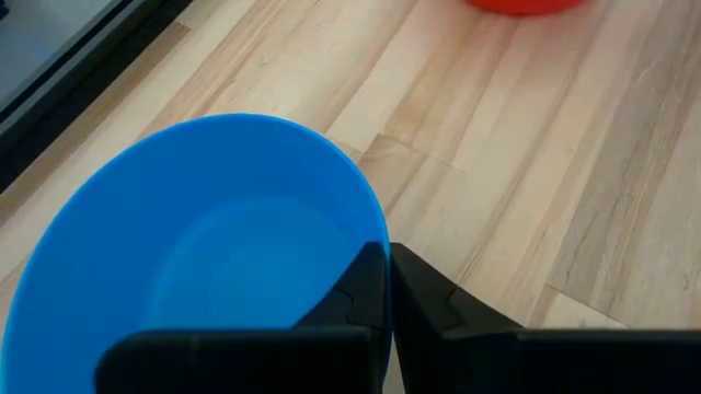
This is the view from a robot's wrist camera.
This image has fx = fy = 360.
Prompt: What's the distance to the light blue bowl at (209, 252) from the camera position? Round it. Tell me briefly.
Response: The light blue bowl at (209, 252) appears at a camera distance of 6 inches.

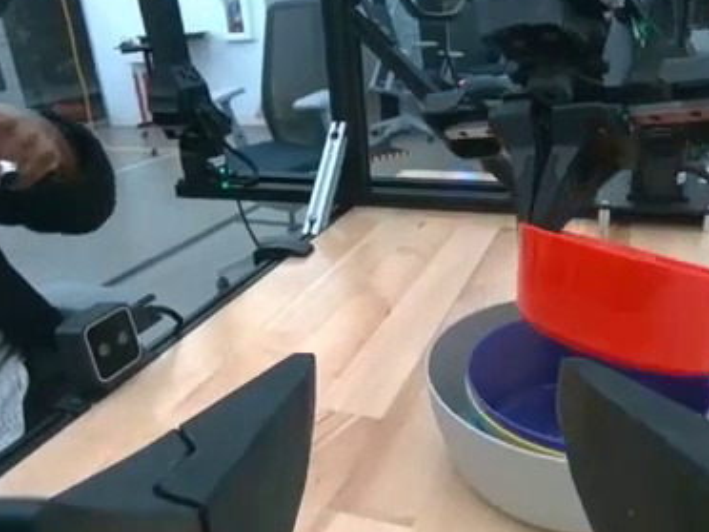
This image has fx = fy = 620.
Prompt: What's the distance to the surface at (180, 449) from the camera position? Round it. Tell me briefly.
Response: The surface at (180, 449) appears at a camera distance of 3 inches.

